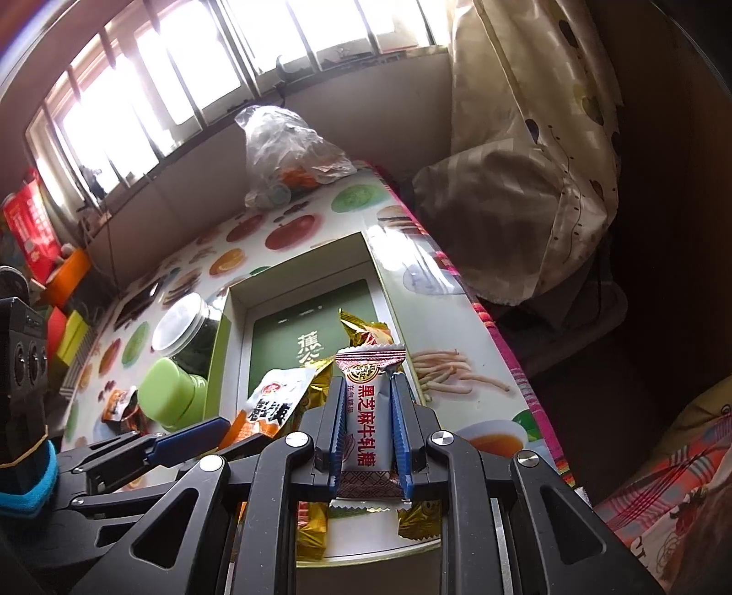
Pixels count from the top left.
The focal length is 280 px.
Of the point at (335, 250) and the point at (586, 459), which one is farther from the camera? point at (586, 459)
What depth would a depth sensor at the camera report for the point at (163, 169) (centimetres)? 48.9
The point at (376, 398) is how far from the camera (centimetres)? 10.9
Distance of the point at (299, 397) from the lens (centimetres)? 15.8
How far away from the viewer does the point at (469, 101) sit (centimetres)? 44.8
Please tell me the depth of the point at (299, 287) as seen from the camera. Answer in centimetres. 27.8
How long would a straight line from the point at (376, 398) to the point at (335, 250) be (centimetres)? 17.9
